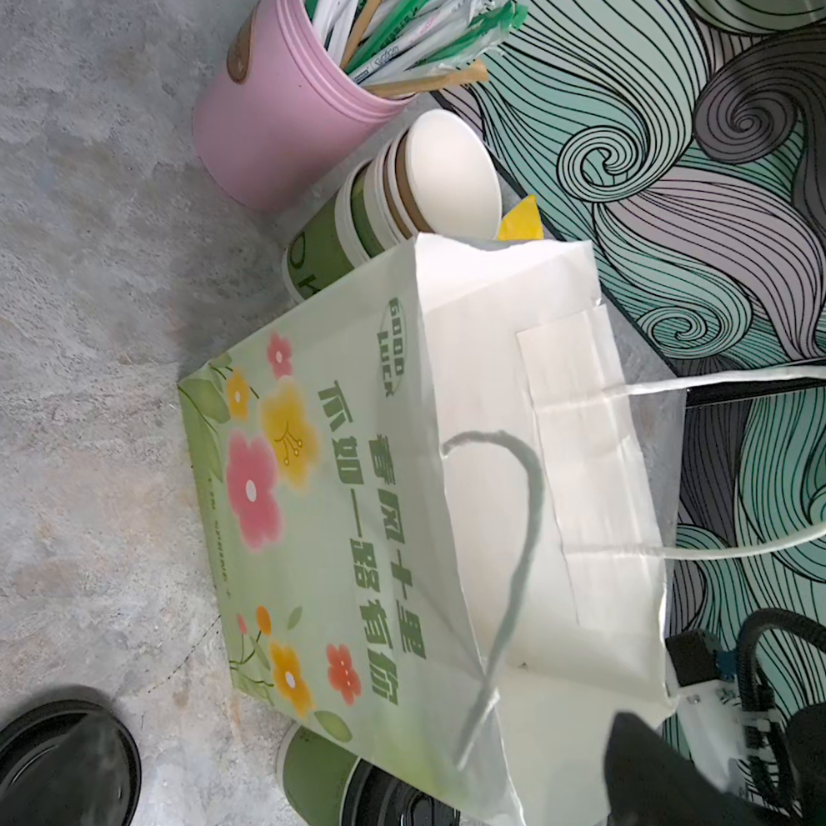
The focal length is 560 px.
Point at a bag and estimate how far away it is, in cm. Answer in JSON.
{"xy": [394, 559], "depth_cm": 22.6}
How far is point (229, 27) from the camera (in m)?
0.472
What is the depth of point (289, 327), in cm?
26.8
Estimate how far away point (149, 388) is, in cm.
39.2
